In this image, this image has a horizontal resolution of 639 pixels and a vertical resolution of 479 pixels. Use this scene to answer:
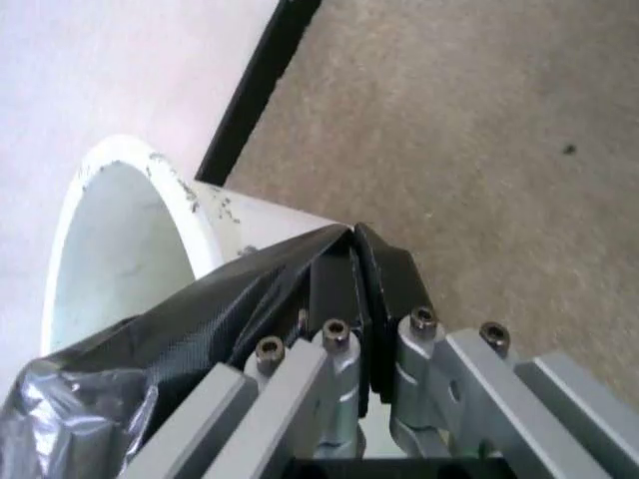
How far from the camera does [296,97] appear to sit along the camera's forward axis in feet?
1.48

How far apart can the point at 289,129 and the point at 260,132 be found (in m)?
0.06

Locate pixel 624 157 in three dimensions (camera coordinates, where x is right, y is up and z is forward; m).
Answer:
(0.232, 0.048, 0.242)

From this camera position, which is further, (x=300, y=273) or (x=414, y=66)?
(x=414, y=66)

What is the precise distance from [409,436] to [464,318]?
0.806ft

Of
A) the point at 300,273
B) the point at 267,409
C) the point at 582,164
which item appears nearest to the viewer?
the point at 267,409

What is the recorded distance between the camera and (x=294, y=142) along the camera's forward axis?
45.3cm

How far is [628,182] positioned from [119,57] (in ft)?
1.57

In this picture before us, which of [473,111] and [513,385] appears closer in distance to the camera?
[513,385]

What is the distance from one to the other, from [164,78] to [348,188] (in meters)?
0.25

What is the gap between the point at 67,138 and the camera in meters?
0.38

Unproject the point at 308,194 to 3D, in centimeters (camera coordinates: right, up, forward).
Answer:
(-1.2, 4.8, 43.8)

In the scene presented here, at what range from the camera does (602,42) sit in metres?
0.25

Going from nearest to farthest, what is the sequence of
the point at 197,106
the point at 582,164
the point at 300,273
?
1. the point at 300,273
2. the point at 582,164
3. the point at 197,106

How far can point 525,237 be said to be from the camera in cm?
28.0

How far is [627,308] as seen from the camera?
239 millimetres

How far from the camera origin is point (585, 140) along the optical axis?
0.26 meters

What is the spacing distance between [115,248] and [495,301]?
12.79 inches

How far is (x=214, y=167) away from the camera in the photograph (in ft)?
1.72

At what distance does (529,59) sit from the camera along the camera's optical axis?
28.0 cm

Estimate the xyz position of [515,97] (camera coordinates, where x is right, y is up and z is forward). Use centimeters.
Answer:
(17.8, 9.7, 28.7)

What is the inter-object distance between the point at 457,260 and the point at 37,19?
0.43 meters

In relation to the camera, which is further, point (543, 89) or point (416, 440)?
point (543, 89)
